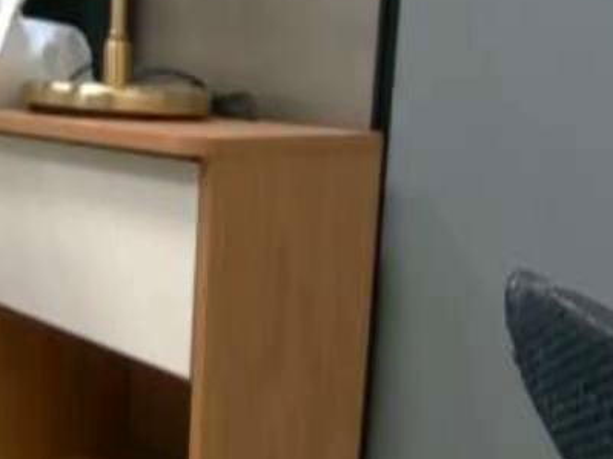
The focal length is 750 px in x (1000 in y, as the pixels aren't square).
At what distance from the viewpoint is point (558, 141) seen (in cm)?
78.4

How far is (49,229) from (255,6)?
1.172 ft

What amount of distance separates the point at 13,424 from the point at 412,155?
0.529 m

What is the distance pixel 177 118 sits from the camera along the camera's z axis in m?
0.782

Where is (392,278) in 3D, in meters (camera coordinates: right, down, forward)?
(0.089, 0.043, 0.876)

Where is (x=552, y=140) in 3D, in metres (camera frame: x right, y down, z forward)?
(0.224, -0.061, 0.788)

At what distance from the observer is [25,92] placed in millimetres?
815

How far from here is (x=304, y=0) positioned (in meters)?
0.901

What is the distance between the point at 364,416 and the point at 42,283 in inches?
15.63

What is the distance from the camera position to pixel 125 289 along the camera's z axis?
646 millimetres

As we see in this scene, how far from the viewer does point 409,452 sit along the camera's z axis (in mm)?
873

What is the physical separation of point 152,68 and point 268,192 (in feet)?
1.321

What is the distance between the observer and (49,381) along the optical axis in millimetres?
921

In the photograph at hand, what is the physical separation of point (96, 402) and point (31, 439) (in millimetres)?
111

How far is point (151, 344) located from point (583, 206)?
419mm

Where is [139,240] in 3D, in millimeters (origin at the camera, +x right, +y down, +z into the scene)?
(-145, 7, 634)

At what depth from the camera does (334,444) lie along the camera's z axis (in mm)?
810

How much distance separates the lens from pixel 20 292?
2.391 feet
